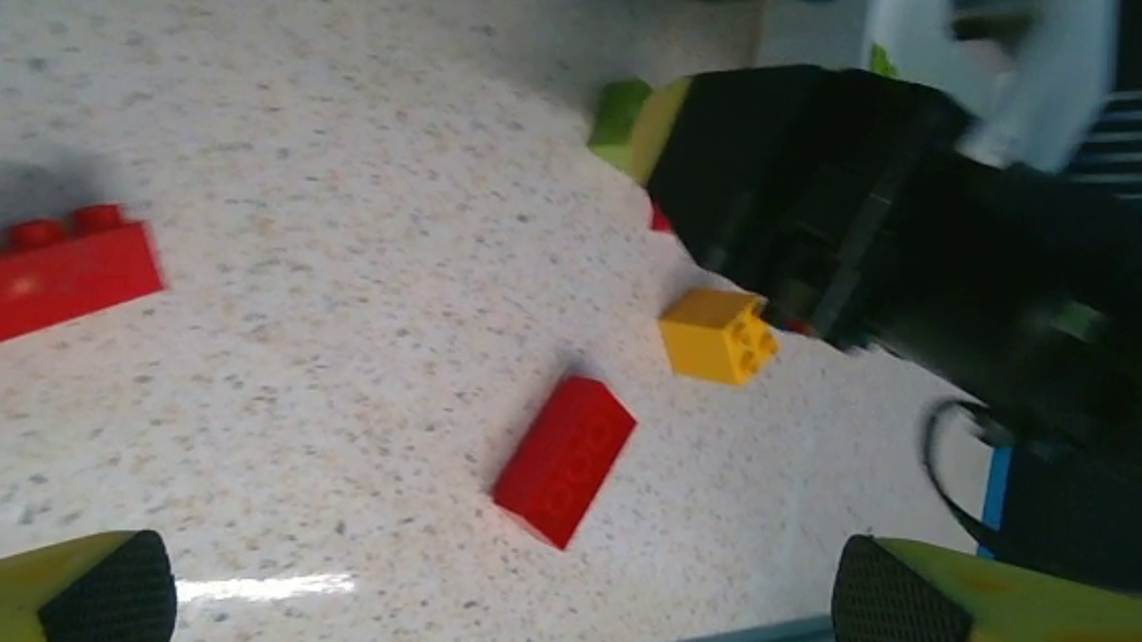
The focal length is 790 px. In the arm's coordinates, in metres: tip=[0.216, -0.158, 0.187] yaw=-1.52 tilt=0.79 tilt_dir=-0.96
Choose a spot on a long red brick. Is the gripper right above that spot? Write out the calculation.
Long red brick: at (13, 287)
Going straight down, the gripper lands at: (113, 363)
Offset right in the image ≈ -0.029 m
Offset up in the image ≈ 0.026 m
Image right, in the arm's axes = (cos(yaw), sin(yaw)) = (cos(-1.52), sin(-1.52)) = (0.051, -0.999)
Image up, in the arm's axes = (-sin(yaw), cos(yaw)) = (0.999, 0.051)
Move = offset right * image right + offset up * image up = -0.029 * (0.051, -0.999) + 0.026 * (0.999, 0.051) = (0.024, 0.030) m
Goal = tip + move = (0.216, -0.158) + (0.024, 0.030) = (0.240, -0.128) m
Distance to move = sqrt(0.024^2 + 0.030^2) = 0.038 m
Lined up (within 0.02 m)? 0.038 >= 0.02, so no
